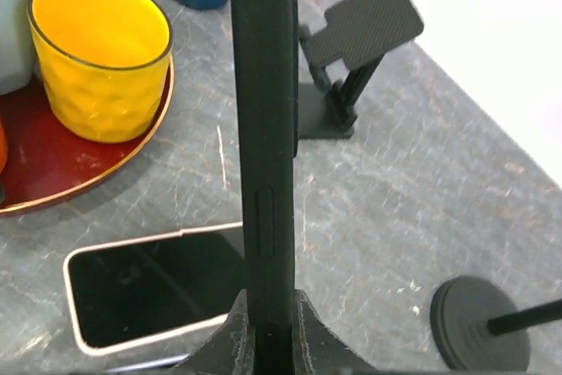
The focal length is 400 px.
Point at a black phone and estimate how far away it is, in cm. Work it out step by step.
Position in the image: (154, 288)
Edge pixels: (150, 236), (168, 338)
Apparent size = √((168 − 150)² + (338 − 236)²) = 104 px
Physical size ≈ 7.6 cm
Depth = focal length × physical size ÷ apparent size = 400 × 7.6 ÷ 104 = 29.2 cm
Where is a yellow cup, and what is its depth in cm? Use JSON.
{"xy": [104, 50], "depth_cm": 32.1}
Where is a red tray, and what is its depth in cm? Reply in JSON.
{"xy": [55, 166], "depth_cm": 29.4}
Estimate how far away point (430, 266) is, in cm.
40.2
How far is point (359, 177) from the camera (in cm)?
41.5
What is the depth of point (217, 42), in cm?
41.8
